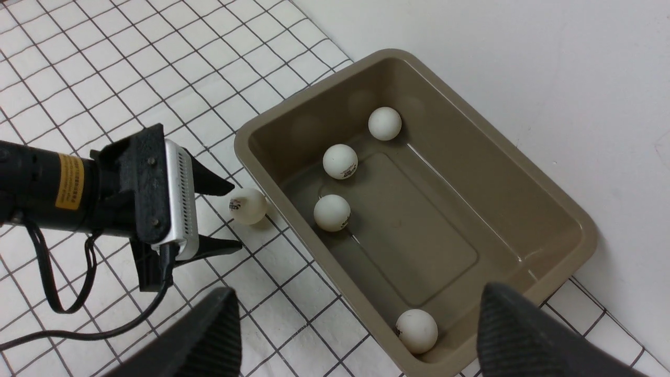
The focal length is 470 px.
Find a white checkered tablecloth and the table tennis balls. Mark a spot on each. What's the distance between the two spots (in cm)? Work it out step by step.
White checkered tablecloth: at (78, 63), depth ~ 63.7 cm
Table tennis balls: at (340, 161), depth ~ 53.3 cm
Offset across the image ~ 37.7 cm
Depth offset = 63.7 - 53.3 = 10.4 cm
Total distance = sqrt(offset across the image**2 + depth offset**2) = sqrt(37.7**2 + 10.4**2) = 39.1 cm
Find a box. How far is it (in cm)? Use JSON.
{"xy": [487, 173], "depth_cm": 50.8}
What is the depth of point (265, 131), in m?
0.492
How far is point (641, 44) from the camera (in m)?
0.333
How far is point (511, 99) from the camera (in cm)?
46.1
